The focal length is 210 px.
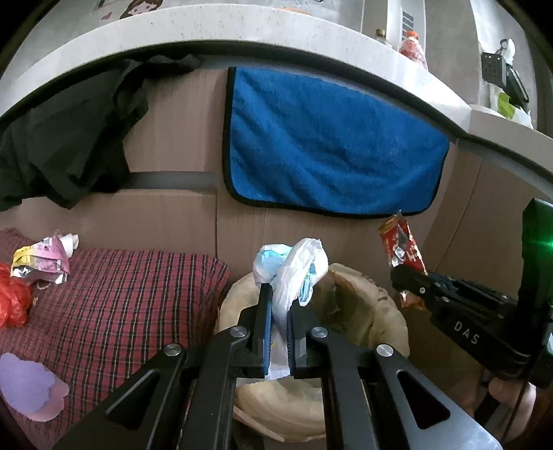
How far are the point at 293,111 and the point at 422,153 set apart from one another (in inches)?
8.35

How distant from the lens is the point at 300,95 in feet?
0.65

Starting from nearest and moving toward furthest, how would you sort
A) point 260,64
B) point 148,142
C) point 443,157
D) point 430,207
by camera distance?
point 260,64
point 148,142
point 443,157
point 430,207

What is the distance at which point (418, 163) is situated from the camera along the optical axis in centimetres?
26.4

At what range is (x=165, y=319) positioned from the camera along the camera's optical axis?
0.19 meters

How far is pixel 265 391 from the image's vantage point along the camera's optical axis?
0.477 feet

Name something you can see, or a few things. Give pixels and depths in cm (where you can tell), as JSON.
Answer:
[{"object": "blue towel", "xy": [331, 138], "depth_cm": 22.8}, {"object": "black garment", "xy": [65, 135]}, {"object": "crumpled pink-and-yellow wrapper", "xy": [41, 260]}, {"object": "red plastic bag", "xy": [12, 297]}, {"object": "trash bin", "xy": [376, 311], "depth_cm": 25.3}, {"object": "red plaid cloth", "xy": [114, 305], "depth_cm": 18.7}]

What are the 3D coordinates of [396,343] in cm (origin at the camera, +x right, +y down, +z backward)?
(14.1, 13.1, -20.0)

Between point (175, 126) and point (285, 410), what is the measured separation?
0.31 metres

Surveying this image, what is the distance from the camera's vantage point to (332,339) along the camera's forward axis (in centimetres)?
7.1

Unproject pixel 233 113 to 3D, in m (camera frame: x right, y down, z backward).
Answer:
(-0.047, -0.128, -0.196)

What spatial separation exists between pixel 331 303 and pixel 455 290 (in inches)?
8.28

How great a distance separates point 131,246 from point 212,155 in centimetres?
18.9

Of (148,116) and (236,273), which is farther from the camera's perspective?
(236,273)

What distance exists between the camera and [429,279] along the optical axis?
0.13m

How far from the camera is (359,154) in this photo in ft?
0.80

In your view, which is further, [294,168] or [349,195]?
[349,195]

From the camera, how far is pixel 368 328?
0.843 ft
